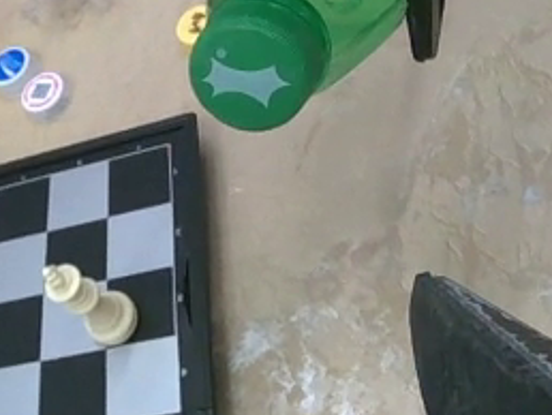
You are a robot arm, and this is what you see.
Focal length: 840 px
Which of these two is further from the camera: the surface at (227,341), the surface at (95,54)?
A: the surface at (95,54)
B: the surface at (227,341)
A

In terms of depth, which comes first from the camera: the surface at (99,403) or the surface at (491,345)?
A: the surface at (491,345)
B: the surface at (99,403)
A

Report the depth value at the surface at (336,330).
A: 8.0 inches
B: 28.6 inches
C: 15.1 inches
C

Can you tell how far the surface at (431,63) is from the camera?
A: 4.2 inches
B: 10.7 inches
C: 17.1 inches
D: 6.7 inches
C

